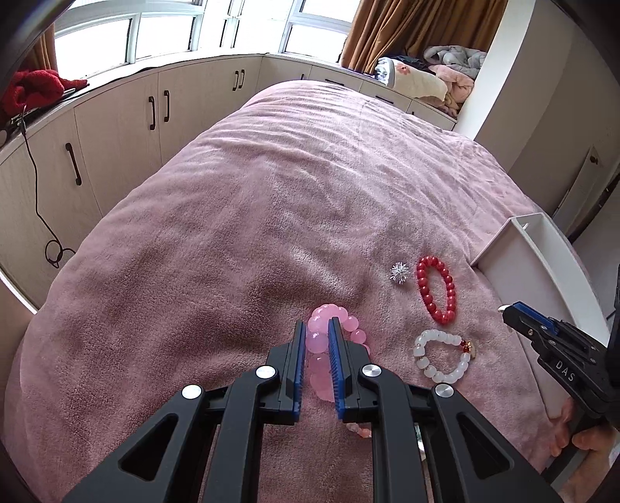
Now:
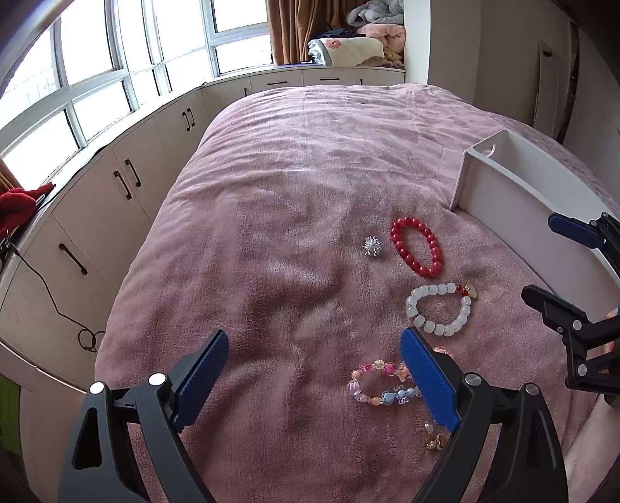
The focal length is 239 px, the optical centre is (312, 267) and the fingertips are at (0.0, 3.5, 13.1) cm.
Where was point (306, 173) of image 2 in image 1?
[352, 175]
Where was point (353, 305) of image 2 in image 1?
[367, 327]
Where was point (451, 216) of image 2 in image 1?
[471, 272]
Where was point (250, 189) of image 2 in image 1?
[292, 165]
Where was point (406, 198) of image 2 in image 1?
[438, 239]
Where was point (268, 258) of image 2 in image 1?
[294, 243]
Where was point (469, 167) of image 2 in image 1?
[504, 234]
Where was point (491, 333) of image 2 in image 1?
[478, 394]
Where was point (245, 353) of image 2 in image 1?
[238, 340]
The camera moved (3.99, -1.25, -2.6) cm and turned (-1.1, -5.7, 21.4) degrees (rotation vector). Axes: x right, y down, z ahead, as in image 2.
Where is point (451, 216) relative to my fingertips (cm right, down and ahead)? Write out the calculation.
Match in image 1: (471, 272)
Lens distortion: too large to triangulate
Estimated depth ≈ 26.3 cm
Right of the camera ≈ 17.8 cm
Down from the camera ≈ -6.5 cm
Offset = (right, down, depth) - fingertips = (17.8, -6.5, 26.3) - (0.0, 3.5, 13.1) = (17.8, -10.0, 13.2) cm
Would the fingertips close on that exact spot? no
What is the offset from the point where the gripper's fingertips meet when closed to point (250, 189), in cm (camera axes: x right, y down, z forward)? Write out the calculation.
Match in image 1: (292, 165)
Lens distortion: small
Without the rotation = (292, 165) rotated by (1.1, 5.7, -21.4) degrees = (279, 171)
Disparity in x = 279 - 250 = 29 px
Pixels from centre = 279 - 312 = -33 px
Depth = (focal length × move right - pixels from centre × move ahead) / disparity = (239 × 3.99 - (-33) × (-2.6)) / 29 = (953.61 - 85.8) / 29 = 867.81 / 29 = 29.9 cm
Right of the camera ≈ -8.3 cm
Down from the camera ≈ -10.4 cm
Offset = (right, down, depth) - fingertips = (-8.3, -10.4, 29.9) - (0.0, 3.5, 13.1) = (-8.3, -13.9, 16.8) cm
Would the fingertips close on that exact spot? no
